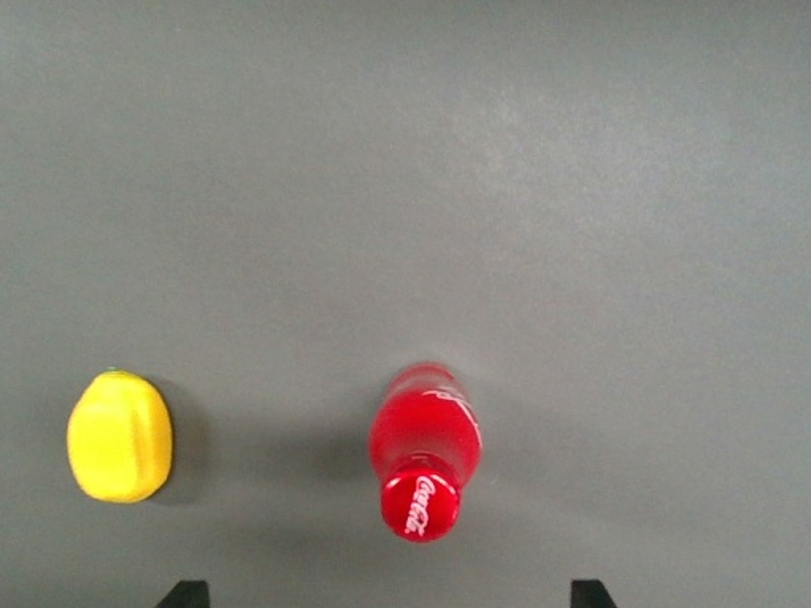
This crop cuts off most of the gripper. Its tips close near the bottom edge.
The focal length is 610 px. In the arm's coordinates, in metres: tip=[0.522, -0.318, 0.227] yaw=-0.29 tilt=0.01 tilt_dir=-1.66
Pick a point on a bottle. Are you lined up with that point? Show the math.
Bottle: pixel (422, 437)
Going straight down, the gripper lands at: (392, 523)
Error right in the picture ≈ 0.010 m
Error up in the picture ≈ 0.021 m
Picture right, in the arm's axes = (cos(yaw), sin(yaw)) = (cos(-0.29), sin(-0.29)) = (0.958, -0.286)
Picture up, in the arm's axes = (-sin(yaw), cos(yaw)) = (0.286, 0.958)
Move = error right × picture right + error up × picture up = 0.010 × (0.958, -0.286) + 0.021 × (0.286, 0.958) = (0.016, 0.017) m
New position = tip + move = (0.522, -0.318) + (0.016, 0.017) = (0.538, -0.301) m
Distance to move = √(0.016² + 0.017²) = 0.023 m
Lined up (within 0.02 m)? 0.023 ≥ 0.02, so no
